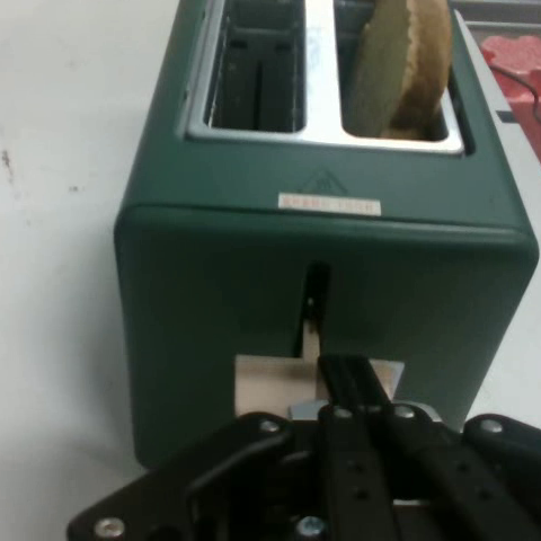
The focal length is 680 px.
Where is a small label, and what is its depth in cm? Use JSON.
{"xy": [327, 203], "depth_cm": 19.7}
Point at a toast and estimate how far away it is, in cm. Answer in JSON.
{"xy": [410, 63], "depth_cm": 22.3}
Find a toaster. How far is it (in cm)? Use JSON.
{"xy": [207, 316], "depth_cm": 21.3}
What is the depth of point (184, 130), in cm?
21.8
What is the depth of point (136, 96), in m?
0.503
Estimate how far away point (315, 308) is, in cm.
21.2
